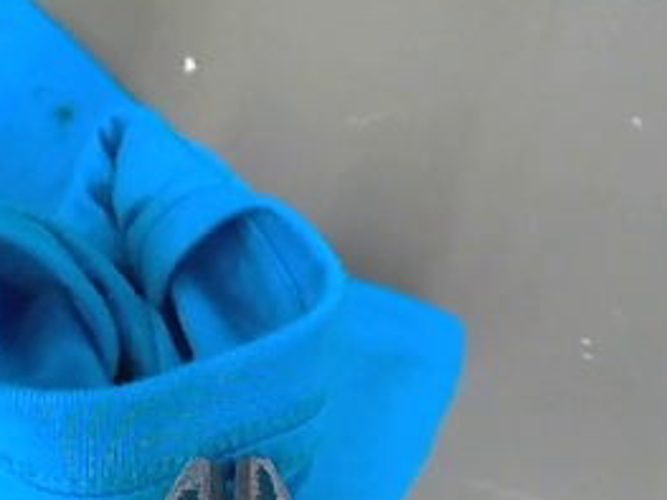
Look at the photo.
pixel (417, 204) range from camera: 379 mm
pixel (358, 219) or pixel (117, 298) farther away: Pixel (358, 219)
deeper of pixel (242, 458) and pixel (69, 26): Pixel (69, 26)
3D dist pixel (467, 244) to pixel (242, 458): 242 mm
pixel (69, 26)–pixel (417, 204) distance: 151 mm
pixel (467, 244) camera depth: 376 mm
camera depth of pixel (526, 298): 373 mm
